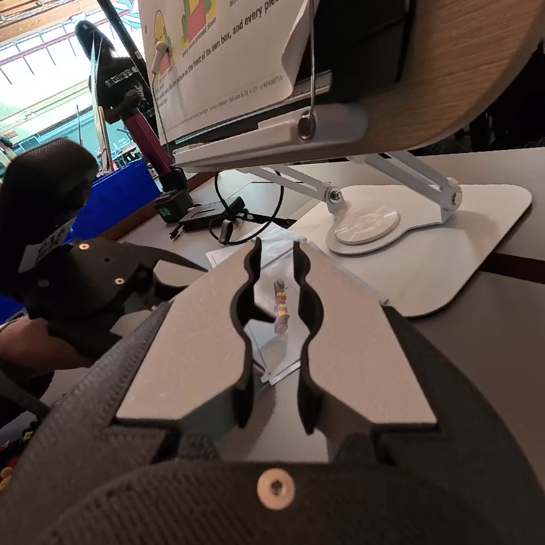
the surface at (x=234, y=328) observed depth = 86 mm.
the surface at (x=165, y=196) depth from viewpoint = 668 mm.
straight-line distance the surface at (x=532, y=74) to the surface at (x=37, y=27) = 6672 mm.
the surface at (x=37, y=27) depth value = 4974 mm.
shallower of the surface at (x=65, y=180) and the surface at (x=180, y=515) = The surface at (x=180, y=515).
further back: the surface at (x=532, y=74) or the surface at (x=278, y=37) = The surface at (x=532, y=74).
